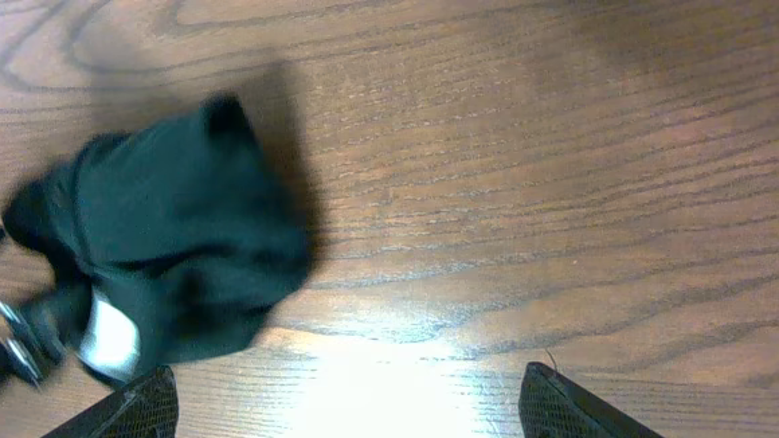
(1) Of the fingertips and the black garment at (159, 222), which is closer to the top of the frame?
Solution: the black garment at (159, 222)
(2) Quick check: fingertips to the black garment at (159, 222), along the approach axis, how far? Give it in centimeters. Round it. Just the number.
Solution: 17
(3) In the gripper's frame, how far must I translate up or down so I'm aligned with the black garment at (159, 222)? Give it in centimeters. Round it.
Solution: 3 down
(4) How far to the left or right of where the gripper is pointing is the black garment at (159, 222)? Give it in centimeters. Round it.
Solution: 11 left
